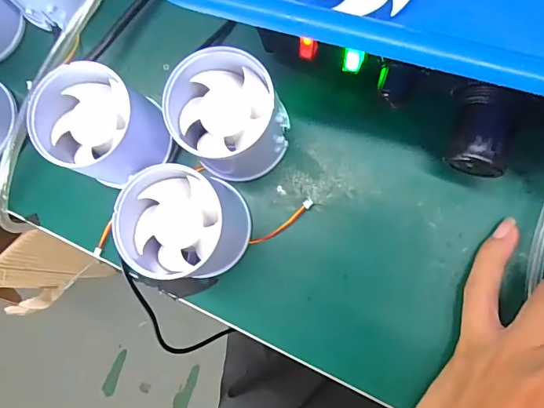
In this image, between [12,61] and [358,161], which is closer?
[358,161]

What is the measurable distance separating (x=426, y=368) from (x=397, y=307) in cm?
3.3

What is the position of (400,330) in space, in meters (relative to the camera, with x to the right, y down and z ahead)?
(0.067, 0.066, 0.227)

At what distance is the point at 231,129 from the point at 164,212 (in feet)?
0.17

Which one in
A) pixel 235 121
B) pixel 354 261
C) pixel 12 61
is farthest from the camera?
pixel 12 61

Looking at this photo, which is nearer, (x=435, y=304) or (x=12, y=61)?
(x=435, y=304)

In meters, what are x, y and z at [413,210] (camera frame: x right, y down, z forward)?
(0.075, 0.004, 0.231)

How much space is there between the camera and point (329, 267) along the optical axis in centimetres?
23.4

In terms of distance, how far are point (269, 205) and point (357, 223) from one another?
0.162 ft

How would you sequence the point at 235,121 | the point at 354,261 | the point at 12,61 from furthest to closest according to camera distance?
the point at 12,61, the point at 354,261, the point at 235,121

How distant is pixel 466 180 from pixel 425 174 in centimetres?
2.1

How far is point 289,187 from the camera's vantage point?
0.795ft

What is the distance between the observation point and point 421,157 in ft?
0.76

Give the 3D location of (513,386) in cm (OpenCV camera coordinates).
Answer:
(9.9, 7.4, 17.8)

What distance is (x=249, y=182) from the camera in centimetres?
24.3

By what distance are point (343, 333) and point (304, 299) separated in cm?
2.6

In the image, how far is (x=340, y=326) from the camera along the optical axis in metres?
0.23

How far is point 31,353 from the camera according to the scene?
1550 mm

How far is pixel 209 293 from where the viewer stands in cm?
24.1

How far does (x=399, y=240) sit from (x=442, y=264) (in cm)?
2.5

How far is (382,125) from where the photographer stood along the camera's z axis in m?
0.23

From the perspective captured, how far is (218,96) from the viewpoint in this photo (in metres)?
0.21

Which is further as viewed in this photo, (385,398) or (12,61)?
(12,61)
